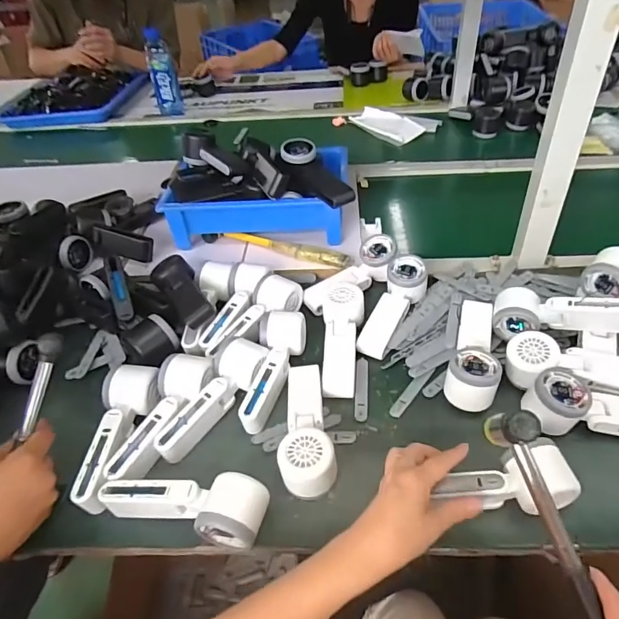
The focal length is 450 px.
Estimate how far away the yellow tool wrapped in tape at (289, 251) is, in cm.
73.4
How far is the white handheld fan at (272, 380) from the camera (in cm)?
55.4
